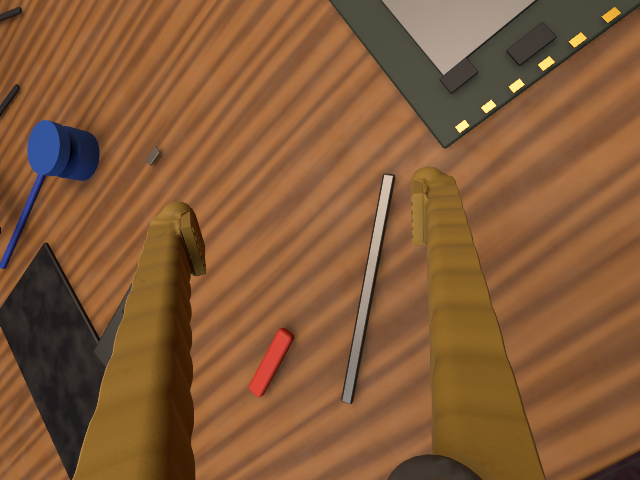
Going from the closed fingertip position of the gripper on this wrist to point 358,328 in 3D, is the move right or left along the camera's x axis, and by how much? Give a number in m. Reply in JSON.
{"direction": "right", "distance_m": 0.053}

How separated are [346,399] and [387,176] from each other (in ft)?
0.824

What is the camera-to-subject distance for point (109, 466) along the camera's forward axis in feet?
0.225

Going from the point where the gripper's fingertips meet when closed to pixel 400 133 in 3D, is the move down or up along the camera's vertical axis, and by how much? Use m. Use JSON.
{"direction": "up", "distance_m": 0.096}

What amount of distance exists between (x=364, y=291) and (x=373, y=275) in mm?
21

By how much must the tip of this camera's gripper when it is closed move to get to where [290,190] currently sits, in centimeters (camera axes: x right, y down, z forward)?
(-2.6, -4.2, 18.7)

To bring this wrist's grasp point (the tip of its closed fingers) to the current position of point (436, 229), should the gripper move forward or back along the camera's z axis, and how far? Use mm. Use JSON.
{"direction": "back", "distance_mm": 84}

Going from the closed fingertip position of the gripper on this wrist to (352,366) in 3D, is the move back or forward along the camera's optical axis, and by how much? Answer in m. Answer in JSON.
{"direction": "forward", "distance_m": 0.147}

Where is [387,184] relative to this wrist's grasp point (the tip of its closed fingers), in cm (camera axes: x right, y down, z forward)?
(8.2, -4.0, 13.1)

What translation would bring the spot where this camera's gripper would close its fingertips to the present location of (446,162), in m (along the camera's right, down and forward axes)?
(0.139, -0.060, 0.115)

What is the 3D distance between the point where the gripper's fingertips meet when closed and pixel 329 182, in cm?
17.4

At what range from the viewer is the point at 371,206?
379 mm

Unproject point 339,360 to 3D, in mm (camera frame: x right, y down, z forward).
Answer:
(23, 140, 395)

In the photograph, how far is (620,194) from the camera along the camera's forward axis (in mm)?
292

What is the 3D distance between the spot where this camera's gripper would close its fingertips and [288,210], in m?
0.191

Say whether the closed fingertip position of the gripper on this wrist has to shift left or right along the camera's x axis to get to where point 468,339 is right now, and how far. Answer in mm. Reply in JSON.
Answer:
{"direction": "right", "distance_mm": 48}

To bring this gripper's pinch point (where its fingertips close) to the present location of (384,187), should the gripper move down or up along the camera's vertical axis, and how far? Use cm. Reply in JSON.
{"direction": "up", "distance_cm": 3.7}

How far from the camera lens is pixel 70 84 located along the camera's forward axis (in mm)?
592

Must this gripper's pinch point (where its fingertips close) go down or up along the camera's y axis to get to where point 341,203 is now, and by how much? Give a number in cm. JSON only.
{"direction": "up", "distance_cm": 2.3}
